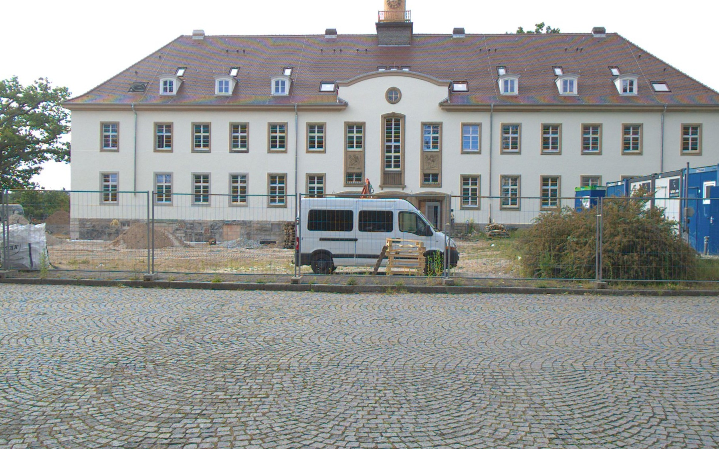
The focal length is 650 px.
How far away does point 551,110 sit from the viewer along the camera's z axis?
48.3 meters

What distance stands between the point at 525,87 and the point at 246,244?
24610mm

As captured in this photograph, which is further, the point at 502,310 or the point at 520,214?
the point at 520,214

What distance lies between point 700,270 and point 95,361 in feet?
48.7

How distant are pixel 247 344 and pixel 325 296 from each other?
213 inches

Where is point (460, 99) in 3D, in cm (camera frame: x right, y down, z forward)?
(765, -909, 4911)

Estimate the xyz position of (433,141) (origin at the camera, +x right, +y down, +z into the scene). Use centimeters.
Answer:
(560, -600, 4909)

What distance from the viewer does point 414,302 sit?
1221 cm

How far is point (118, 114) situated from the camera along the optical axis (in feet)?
165

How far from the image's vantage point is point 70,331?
859 cm

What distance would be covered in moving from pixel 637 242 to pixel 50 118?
7861 cm

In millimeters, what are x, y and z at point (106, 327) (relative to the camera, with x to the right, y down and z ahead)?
(-3454, 1344, 8843)

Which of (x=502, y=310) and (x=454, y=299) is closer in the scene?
(x=502, y=310)

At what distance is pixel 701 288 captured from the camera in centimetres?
1448

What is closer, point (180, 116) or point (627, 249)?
point (627, 249)

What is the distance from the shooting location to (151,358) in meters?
7.00

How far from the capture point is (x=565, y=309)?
432 inches

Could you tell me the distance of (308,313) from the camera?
10285 millimetres

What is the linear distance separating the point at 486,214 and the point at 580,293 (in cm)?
3462

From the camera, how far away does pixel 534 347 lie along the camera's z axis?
26.0 ft

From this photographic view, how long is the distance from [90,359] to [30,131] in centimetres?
8221

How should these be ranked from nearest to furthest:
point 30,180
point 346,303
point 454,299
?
1. point 346,303
2. point 454,299
3. point 30,180

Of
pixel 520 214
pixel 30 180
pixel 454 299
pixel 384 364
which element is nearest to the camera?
pixel 384 364
